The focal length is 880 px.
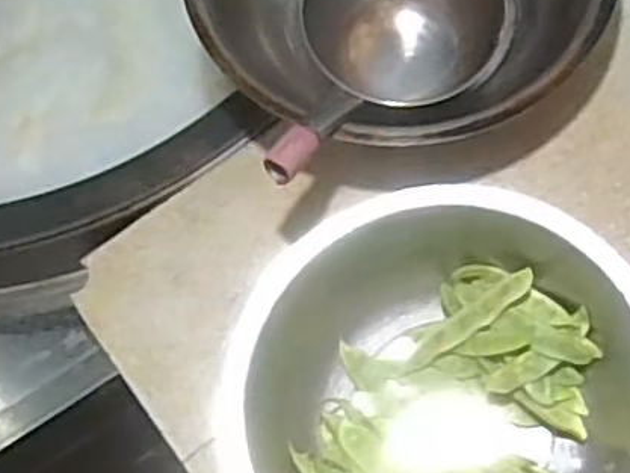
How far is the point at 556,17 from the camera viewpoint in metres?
0.675

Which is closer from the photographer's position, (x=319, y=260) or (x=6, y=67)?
(x=319, y=260)

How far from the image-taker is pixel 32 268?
0.751 meters

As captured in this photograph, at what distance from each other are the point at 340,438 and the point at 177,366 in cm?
14.5

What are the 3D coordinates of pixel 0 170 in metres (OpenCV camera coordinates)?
(-0.283, -0.060, 0.845)

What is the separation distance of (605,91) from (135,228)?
39.3 cm

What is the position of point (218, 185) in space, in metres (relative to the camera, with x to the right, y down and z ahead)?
(-0.074, -0.040, 0.709)

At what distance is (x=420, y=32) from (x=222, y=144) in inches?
7.24

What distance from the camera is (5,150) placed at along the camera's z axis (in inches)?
33.65

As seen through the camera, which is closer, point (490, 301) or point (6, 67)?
point (490, 301)

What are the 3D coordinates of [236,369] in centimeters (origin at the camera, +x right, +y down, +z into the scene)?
(-4.9, 8.5, 56.8)

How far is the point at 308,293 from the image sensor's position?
589 mm

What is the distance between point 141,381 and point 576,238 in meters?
0.334

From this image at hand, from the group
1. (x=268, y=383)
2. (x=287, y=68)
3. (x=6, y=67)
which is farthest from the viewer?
(x=6, y=67)

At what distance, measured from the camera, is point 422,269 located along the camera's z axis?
64.8 cm

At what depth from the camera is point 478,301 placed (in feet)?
2.037

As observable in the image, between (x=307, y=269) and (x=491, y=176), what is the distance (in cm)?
19.8

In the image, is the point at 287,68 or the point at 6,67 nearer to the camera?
the point at 287,68

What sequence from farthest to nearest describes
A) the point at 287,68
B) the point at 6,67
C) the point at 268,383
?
the point at 6,67
the point at 287,68
the point at 268,383

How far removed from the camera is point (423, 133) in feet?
2.045

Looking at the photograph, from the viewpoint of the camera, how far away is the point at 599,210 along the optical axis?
0.662 m

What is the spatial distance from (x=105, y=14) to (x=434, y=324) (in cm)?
48.6

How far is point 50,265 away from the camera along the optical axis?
75.5cm
